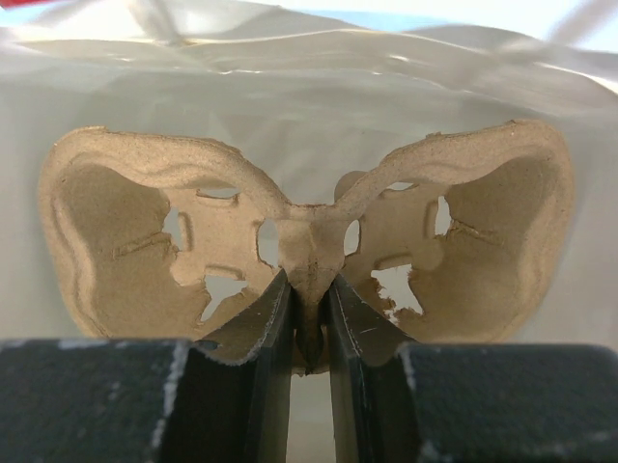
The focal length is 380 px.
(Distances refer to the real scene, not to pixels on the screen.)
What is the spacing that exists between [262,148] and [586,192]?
0.29m

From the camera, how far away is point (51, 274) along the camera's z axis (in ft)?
1.11

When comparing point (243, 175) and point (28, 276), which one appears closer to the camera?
point (243, 175)

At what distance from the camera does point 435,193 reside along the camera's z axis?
0.553 ft

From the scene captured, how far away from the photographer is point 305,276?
0.12m

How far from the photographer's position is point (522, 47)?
340 mm

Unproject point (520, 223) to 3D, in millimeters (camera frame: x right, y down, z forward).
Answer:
(84, -1, 152)

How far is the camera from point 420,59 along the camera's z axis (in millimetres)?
343

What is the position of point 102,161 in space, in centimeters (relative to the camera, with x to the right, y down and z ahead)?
(-7.0, -2.2, 12.5)

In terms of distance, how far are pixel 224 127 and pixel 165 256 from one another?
20.1 centimetres

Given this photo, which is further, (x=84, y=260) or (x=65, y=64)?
(x=65, y=64)

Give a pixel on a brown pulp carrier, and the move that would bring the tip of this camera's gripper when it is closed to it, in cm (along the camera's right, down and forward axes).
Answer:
(309,222), offset (0.0, -1.8, -3.3)

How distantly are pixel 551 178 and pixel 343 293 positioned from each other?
89mm

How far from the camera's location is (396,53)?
34.2 centimetres

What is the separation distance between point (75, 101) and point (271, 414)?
385mm

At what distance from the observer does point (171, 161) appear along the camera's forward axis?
0.12 metres

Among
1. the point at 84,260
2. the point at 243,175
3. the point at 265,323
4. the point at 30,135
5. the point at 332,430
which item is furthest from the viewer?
the point at 30,135

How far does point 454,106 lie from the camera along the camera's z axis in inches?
13.61
